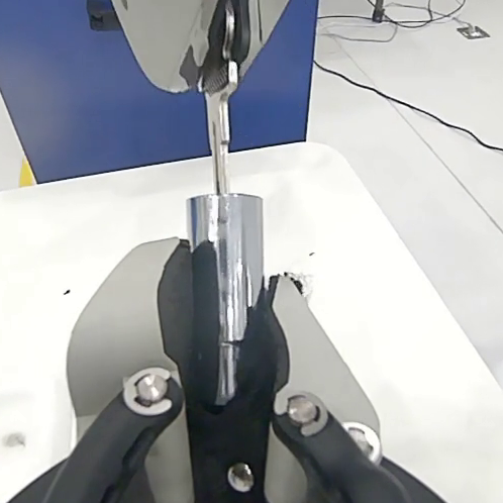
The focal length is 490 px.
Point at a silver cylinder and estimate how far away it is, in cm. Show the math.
Location: (226, 237)
Edge pixels: (224, 194), (230, 398)
Size in pixels = √((230 − 224)² + (398 − 194)²) = 204 px
Real size ≈ 4.8 cm
Distance = focal length × real size ÷ size in pixels = 490 × 4.8 ÷ 204 = 11.5 cm
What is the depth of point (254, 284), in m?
0.116
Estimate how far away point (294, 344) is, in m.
0.103
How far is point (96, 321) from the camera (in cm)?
9.7
